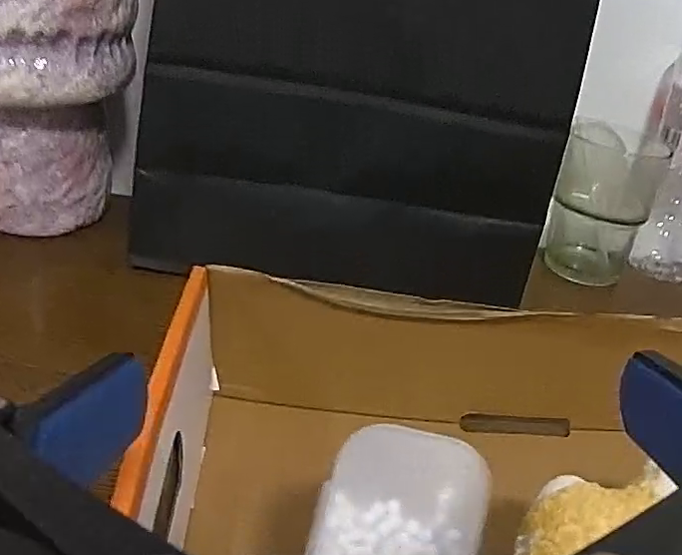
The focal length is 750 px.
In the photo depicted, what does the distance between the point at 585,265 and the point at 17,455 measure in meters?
0.508

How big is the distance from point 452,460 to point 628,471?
187 millimetres

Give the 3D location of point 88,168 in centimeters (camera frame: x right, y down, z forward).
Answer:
(-16.9, -6.9, 47.4)

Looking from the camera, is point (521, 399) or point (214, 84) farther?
point (214, 84)

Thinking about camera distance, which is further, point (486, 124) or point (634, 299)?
point (634, 299)

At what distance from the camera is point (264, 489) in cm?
31.6

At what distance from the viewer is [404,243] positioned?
1.517ft

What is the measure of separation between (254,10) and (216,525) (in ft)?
0.894

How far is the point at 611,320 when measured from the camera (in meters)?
0.347

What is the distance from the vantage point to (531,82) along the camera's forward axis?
0.416m

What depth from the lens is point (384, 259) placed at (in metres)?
0.467

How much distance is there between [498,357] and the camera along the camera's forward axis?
35.5cm

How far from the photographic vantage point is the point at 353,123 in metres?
0.429

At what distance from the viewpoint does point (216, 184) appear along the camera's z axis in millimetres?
441

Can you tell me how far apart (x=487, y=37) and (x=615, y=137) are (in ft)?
0.662

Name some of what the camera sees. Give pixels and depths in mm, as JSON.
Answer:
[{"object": "mottled purple vase", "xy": [38, 47], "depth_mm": 398}, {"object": "yellow plush", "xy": [587, 513], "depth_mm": 251}]

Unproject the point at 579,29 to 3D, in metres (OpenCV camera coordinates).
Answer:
(0.138, -0.141, 0.399)

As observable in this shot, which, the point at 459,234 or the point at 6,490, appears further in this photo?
the point at 459,234
